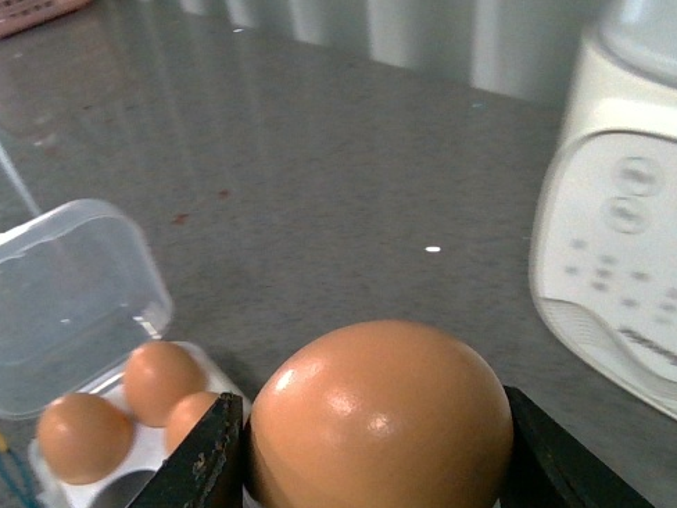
In this image, the depth of the spot at pixel (480,153) is roughly 20.2 inches.
Comparing how far the spot at pixel (255,504) and the spot at pixel (489,146) are from the camera, the nearer is the spot at pixel (255,504).
Checking the spot at pixel (163,206) against the spot at pixel (85,218), the farther from the camera turns out to be the spot at pixel (163,206).
The estimated depth of the spot at pixel (547,297) from the camera is 11.6 inches.
Going straight from the spot at pixel (480,153) to the spot at pixel (489,146) covers 0.5 inches.
From the spot at pixel (85,218) to the spot at pixel (547,297) it is 9.2 inches.
